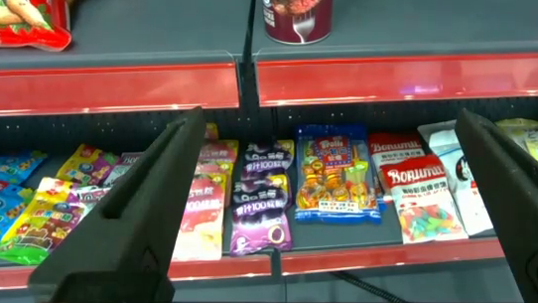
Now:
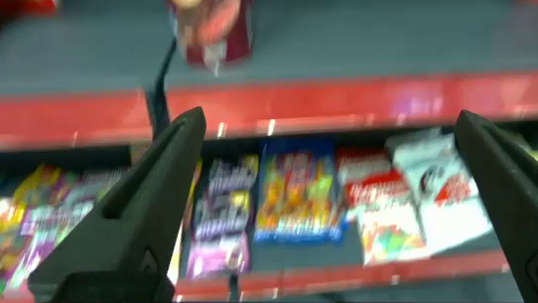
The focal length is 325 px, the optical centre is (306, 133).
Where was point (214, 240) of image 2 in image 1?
[255, 220]
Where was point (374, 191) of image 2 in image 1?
[410, 175]
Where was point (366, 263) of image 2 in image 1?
[405, 242]
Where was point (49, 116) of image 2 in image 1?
[143, 85]
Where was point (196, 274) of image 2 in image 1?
[239, 251]
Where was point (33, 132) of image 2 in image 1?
[126, 101]
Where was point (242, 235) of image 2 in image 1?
[282, 216]
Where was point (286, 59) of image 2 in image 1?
[364, 35]
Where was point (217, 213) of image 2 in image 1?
[256, 194]
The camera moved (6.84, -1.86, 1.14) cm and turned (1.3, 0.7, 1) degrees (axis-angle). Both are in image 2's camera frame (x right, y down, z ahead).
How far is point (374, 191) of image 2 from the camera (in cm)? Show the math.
Match in image 1: (410, 175)
Lens distortion: small
With the camera's turn undone = (410, 175) rotated by (-1.3, -0.7, -1) degrees = (407, 181)
Parallax in x = 407 - 374 = 33 px
Pixels from centre = 407 - 306 = 101 px
Depth = (focal length * move right - pixels from centre * move ahead) / parallax = (325 * 6.84 - 101 * 1.14) / 33 = (2223 - 115.14) / 33 = 2107.86 / 33 = 63.9 cm
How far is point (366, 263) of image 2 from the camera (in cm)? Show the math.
Match in image 1: (405, 242)
Lens distortion: small
With the camera's turn undone = (405, 242) rotated by (-1.3, -0.7, -1) degrees = (403, 248)
Parallax in x = 403 - 366 = 37 px
Pixels from centre = 403 - 306 = 97 px
Depth = (focal length * move right - pixels from centre * move ahead) / parallax = (325 * 6.84 - 97 * 1.14) / 37 = (2223 - 110.58) / 37 = 2112.42 / 37 = 57.1 cm
